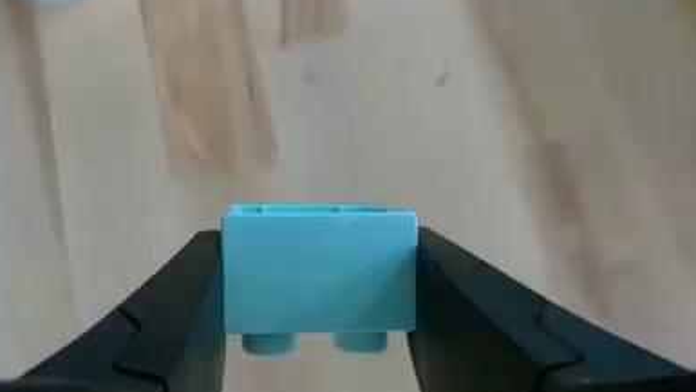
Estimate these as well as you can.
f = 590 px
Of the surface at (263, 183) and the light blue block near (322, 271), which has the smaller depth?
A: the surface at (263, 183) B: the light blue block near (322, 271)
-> B
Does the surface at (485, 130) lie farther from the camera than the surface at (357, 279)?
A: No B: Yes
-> B
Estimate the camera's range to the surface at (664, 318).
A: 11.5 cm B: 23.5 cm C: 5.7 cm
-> B
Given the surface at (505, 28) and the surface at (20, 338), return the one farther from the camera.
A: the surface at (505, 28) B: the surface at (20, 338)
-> A
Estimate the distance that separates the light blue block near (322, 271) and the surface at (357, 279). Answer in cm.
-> 0.6 cm
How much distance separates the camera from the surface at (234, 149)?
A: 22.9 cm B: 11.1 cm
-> A
